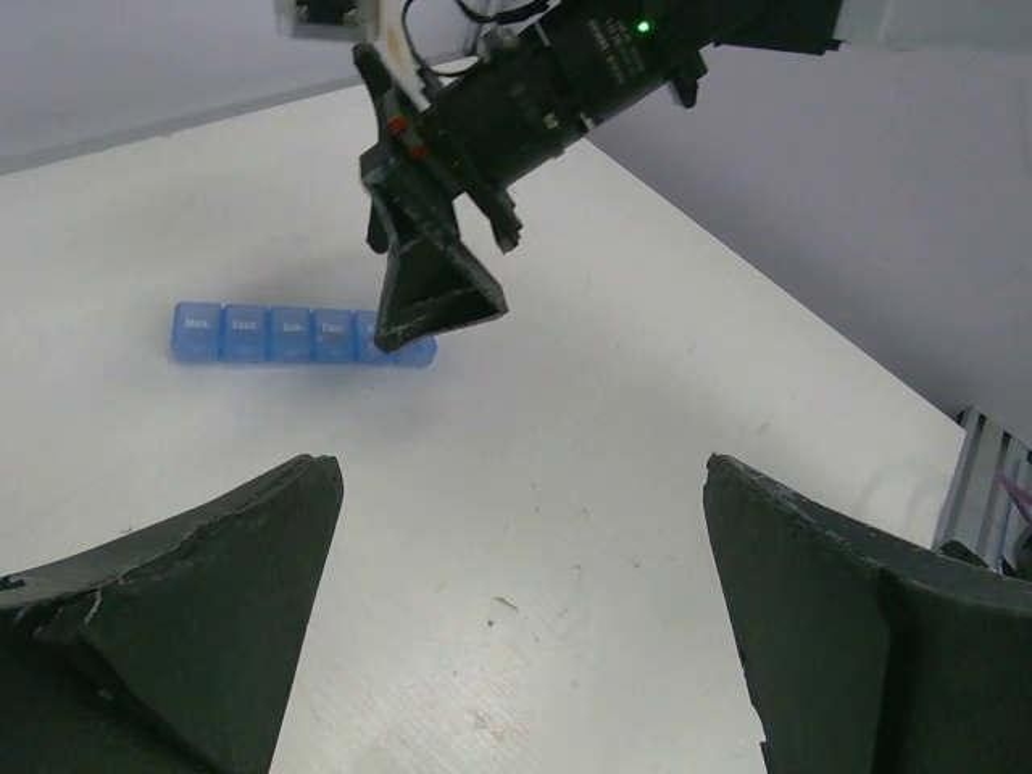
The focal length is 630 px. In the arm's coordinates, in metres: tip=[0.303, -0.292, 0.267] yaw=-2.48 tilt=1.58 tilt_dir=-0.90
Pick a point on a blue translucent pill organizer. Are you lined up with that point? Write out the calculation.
Blue translucent pill organizer: pixel (210, 331)
Where the gripper would land if lowered straight down: (376, 713)
Gap right in the image ≈ -0.145 m
Gap up in the image ≈ 0.206 m
Image right, in the arm's axes = (cos(yaw), sin(yaw)) = (cos(-2.48), sin(-2.48)) = (-0.789, -0.614)
Image up, in the arm's axes = (-sin(yaw), cos(yaw)) = (0.614, -0.789)
Move = gap right * image right + gap up * image up = -0.145 * (-0.789, -0.614) + 0.206 * (0.614, -0.789) = (0.241, -0.074) m
Target = tip + move = (0.303, -0.292) + (0.241, -0.074) = (0.544, -0.366) m
Length of the move = sqrt(0.241^2 + (-0.074)^2) = 0.252 m
Lined up (within 0.02 m)? 0.252 >= 0.02, so no
